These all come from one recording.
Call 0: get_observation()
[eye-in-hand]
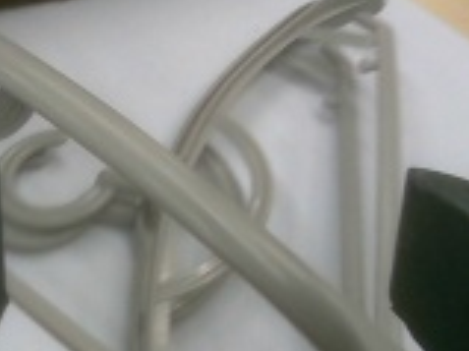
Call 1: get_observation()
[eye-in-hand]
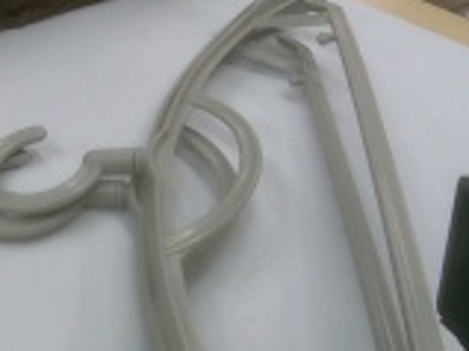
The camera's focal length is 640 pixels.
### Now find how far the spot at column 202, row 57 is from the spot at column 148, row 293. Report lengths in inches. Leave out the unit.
6.3

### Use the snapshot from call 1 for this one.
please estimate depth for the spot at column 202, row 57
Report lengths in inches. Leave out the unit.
14.4

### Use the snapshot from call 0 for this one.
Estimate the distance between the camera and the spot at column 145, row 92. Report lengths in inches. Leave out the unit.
14.9

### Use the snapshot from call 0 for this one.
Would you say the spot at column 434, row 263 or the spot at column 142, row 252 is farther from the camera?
spot at column 142, row 252

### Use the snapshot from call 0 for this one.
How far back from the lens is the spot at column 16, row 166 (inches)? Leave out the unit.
12.3

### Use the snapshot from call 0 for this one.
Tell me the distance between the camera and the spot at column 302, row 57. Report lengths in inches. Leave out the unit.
16.5

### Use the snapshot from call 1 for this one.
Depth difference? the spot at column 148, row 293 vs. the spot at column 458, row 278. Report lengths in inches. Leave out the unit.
6.1

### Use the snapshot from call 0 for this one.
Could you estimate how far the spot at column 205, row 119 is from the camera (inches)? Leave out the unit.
13.9

